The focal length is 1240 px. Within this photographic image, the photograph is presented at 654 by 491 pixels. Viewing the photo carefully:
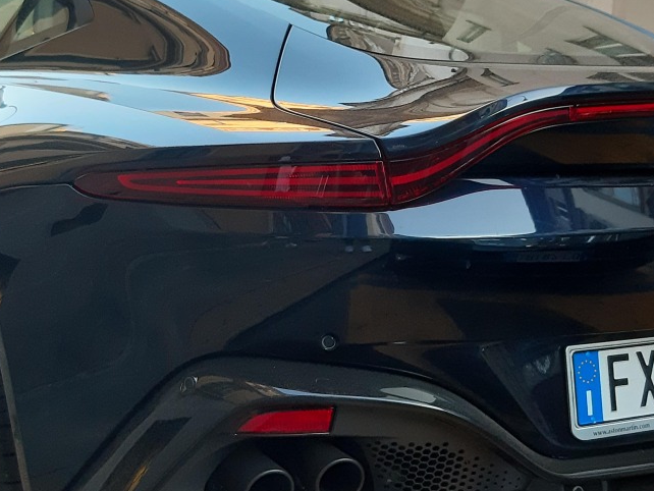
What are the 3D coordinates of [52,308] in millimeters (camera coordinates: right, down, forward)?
(-435, 99, 1980)

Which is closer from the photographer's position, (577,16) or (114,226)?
(114,226)

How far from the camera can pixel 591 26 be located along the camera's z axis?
8.86ft

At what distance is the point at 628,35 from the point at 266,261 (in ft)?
4.33

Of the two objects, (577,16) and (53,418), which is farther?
(577,16)

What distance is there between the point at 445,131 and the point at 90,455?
28.7 inches

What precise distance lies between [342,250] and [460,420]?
0.30 m

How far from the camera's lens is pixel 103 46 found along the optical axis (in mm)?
2432

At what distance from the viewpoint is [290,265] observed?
69.7 inches

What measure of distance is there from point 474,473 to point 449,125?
52 cm

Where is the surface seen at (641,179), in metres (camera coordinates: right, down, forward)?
(0.48, -0.10, 1.91)

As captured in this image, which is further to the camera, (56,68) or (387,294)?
(56,68)

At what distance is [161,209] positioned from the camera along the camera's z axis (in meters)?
1.85

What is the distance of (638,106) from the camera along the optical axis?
6.22ft

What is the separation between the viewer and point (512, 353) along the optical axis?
1.86m

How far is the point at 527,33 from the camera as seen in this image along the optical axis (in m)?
2.48

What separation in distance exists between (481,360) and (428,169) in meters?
0.29

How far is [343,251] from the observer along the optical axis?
1.76 metres

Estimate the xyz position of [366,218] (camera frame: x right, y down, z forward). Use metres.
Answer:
(0.06, -0.04, 1.76)

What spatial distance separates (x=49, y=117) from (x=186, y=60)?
0.26 meters

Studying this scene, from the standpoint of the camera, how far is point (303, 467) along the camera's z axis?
1.83m
